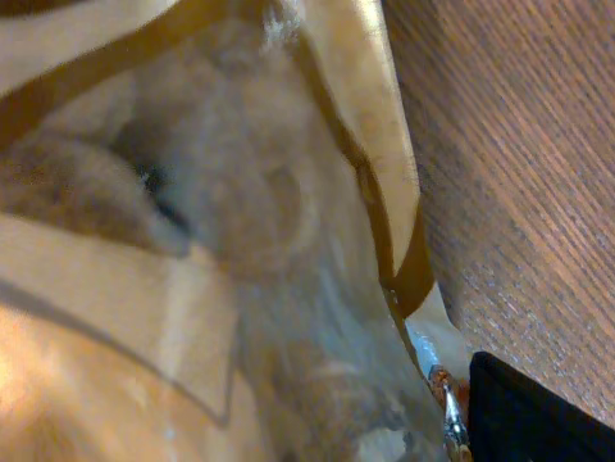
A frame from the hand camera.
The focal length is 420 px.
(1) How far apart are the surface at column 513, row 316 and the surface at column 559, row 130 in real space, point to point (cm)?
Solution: My estimate is 4.6 centimeters.
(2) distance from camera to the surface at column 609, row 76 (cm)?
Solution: 9.4 centimeters, roughly.
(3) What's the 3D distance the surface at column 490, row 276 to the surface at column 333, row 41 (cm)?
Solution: Looks like 6.6 centimeters.
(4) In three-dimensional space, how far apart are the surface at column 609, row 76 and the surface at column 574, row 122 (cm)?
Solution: About 1.2 centimeters apart.
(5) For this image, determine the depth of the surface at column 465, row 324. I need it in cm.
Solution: Looks like 10.4 centimeters.
